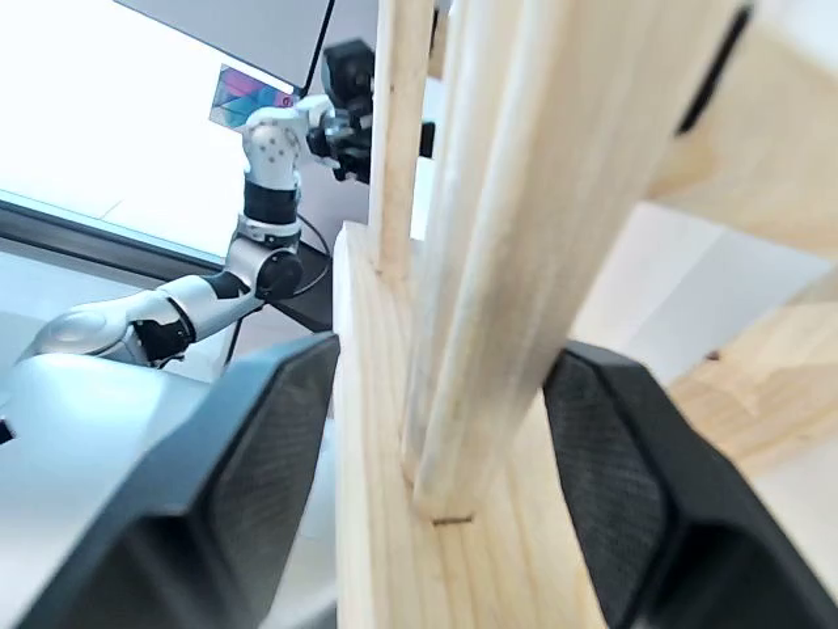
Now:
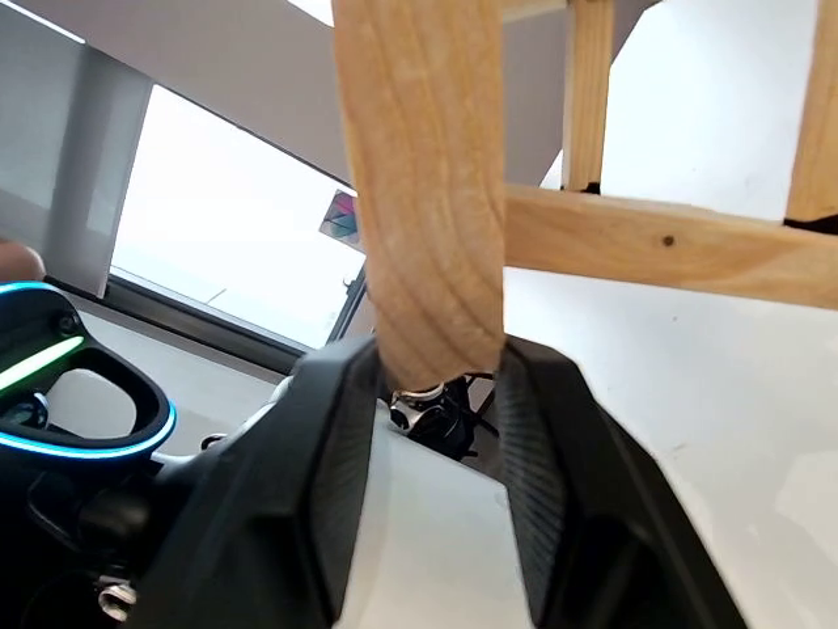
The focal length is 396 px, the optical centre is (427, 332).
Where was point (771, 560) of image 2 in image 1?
hidden
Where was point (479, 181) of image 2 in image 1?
moved
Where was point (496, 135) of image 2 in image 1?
moved
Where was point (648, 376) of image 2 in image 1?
hidden
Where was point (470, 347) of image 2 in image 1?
moved
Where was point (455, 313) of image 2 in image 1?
moved
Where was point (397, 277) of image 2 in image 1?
moved
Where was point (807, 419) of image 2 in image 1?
[621, 342]
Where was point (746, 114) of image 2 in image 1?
out of view
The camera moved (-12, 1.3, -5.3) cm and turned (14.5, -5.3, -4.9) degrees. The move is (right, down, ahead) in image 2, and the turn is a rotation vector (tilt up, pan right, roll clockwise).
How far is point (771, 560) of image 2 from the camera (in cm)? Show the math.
In image 1: hidden, so can't triangulate
Depth ≈ 23.6 cm
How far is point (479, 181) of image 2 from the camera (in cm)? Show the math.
In image 1: it moved, so can't triangulate
Depth ≈ 8.0 cm
